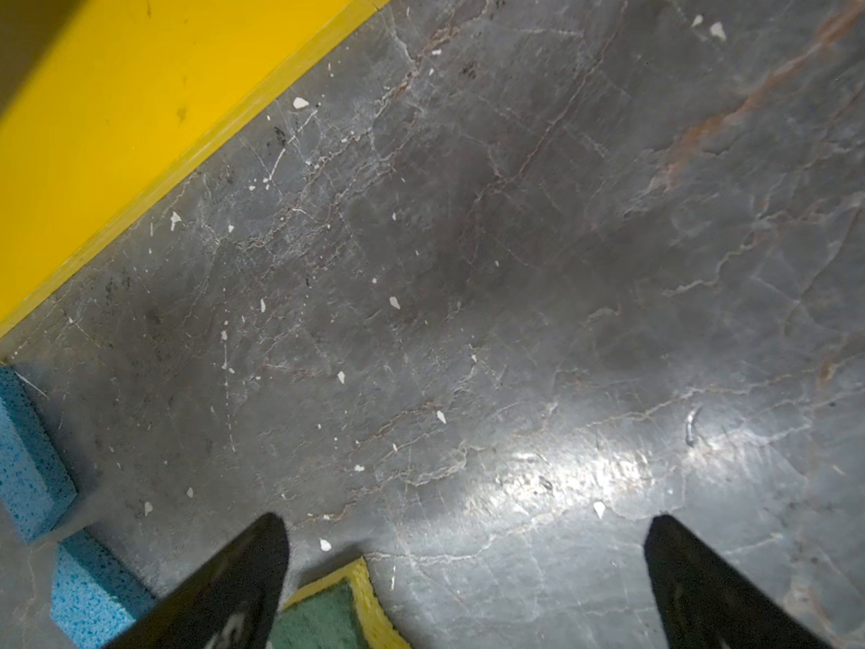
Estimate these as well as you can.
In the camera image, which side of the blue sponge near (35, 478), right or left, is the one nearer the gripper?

right

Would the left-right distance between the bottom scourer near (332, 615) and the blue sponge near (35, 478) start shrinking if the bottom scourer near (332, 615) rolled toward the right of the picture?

no

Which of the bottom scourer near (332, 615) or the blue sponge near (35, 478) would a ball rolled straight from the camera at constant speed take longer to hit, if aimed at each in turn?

the blue sponge

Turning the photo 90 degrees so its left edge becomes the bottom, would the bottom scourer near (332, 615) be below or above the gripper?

below

